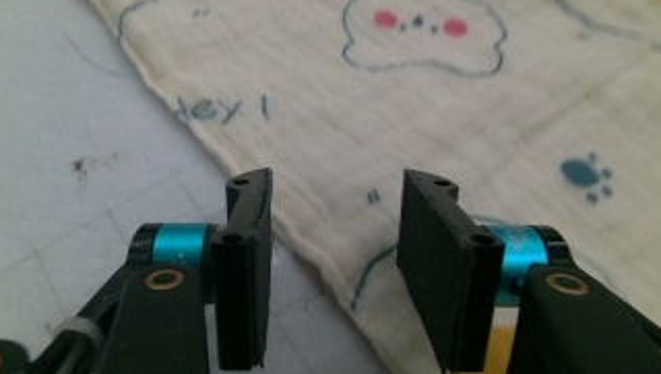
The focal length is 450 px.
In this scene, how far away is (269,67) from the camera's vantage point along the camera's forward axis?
5.69 inches

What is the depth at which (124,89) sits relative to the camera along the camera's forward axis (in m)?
0.134

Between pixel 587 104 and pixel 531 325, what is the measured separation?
10.7cm

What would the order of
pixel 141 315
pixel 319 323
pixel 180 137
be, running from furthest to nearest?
pixel 180 137
pixel 319 323
pixel 141 315

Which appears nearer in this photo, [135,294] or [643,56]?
[135,294]

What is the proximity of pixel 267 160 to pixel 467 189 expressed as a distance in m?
0.057

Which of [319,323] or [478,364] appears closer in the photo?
[478,364]

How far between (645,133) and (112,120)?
162 millimetres

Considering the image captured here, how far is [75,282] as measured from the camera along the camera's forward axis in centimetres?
10.4

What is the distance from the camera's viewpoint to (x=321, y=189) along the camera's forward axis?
124 millimetres

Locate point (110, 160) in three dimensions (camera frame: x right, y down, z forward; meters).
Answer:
(-0.062, -0.008, 0.121)

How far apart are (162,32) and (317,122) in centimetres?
6.4

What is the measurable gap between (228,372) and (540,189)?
0.317ft

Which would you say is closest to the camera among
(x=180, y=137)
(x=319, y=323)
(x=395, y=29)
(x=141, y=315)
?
(x=141, y=315)

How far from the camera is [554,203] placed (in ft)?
0.422

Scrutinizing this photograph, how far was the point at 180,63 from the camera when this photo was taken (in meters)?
0.142

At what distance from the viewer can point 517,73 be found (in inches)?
6.04

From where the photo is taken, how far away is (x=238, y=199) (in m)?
0.087

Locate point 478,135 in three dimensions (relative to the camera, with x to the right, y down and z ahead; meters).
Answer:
(0.044, -0.016, 0.138)

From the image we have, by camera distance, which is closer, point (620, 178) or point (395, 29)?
point (620, 178)

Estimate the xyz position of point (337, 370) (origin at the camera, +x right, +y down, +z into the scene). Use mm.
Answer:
(1, 41, 101)

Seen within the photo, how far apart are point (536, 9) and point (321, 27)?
0.081 m

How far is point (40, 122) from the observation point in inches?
4.93
